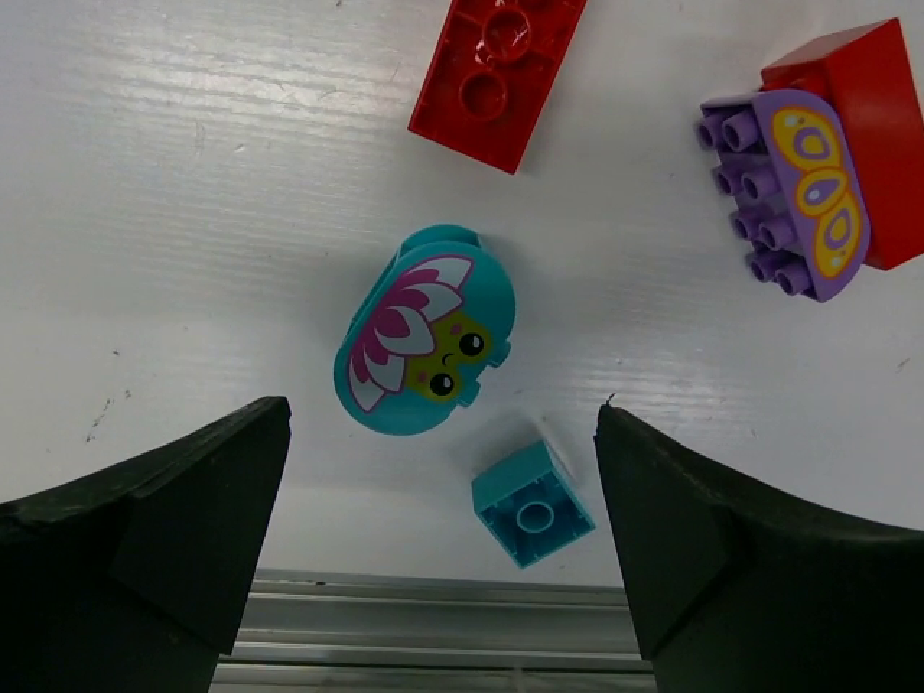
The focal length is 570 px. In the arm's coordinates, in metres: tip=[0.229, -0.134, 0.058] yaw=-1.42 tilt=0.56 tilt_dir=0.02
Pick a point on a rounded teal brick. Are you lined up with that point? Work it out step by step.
Rounded teal brick: at (423, 351)
Going straight down, the gripper lands at: (436, 389)
Error right in the picture ≈ -0.004 m
Error up in the picture ≈ 0.012 m
Picture right, in the arm's axes = (cos(yaw), sin(yaw)) = (cos(-1.42), sin(-1.42)) = (0.150, -0.989)
Picture up, in the arm's axes = (-sin(yaw), cos(yaw)) = (0.989, 0.150)
Move = error right × picture right + error up × picture up = -0.004 × (0.150, -0.989) + 0.012 × (0.989, 0.150) = (0.011, 0.006) m
Target = tip + move = (0.229, -0.134) + (0.011, 0.006) = (0.240, -0.128) m
Length of the move = √(0.011² + 0.006²) = 0.013 m
Lined up (within 0.02 m)? 0.013 < 0.02, so yes
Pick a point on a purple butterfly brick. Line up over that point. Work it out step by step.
Purple butterfly brick: at (787, 192)
Going straight down, the gripper lands at: (436, 389)
Error right in the picture ≈ 0.095 m
Error up in the picture ≈ 0.056 m
Picture right, in the arm's axes = (cos(yaw), sin(yaw)) = (cos(-1.42), sin(-1.42)) = (0.150, -0.989)
Picture up, in the arm's axes = (-sin(yaw), cos(yaw)) = (0.989, 0.150)
Move = error right × picture right + error up × picture up = 0.095 × (0.150, -0.989) + 0.056 × (0.989, 0.150) = (0.070, -0.086) m
Target = tip + move = (0.229, -0.134) + (0.070, -0.086) = (0.299, -0.220) m
Length of the move = √(0.070² + (-0.086)²) = 0.111 m
Lined up to begin with (within 0.02 m)? 0.111 ≥ 0.02, so no
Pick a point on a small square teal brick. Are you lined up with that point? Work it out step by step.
Small square teal brick: at (533, 504)
Going straight down, the gripper lands at: (436, 389)
Error right in the picture ≈ 0.033 m
Error up in the picture ≈ -0.049 m
Picture right, in the arm's axes = (cos(yaw), sin(yaw)) = (cos(-1.42), sin(-1.42)) = (0.150, -0.989)
Picture up, in the arm's axes = (-sin(yaw), cos(yaw)) = (0.989, 0.150)
Move = error right × picture right + error up × picture up = 0.033 × (0.150, -0.989) + (-0.049) × (0.989, 0.150) = (-0.044, -0.040) m
Target = tip + move = (0.229, -0.134) + (-0.044, -0.040) = (0.185, -0.174) m
Length of the move = √((-0.044)² + (-0.040)²) = 0.059 m
Lined up (within 0.02 m)? 0.059 ≥ 0.02, so no
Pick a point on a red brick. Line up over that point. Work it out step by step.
Red brick: at (495, 67)
Going straight down, the gripper lands at: (436, 389)
Error right in the picture ≈ 0.016 m
Error up in the picture ≈ 0.087 m
Picture right, in the arm's axes = (cos(yaw), sin(yaw)) = (cos(-1.42), sin(-1.42)) = (0.150, -0.989)
Picture up, in the arm's axes = (-sin(yaw), cos(yaw)) = (0.989, 0.150)
Move = error right × picture right + error up × picture up = 0.016 × (0.150, -0.989) + 0.087 × (0.989, 0.150) = (0.088, -0.003) m
Target = tip + move = (0.229, -0.134) + (0.088, -0.003) = (0.317, -0.137) m
Length of the move = √(0.088² + (-0.003)²) = 0.088 m
Lined up to begin with (within 0.02 m)? 0.088 ≥ 0.02, so no
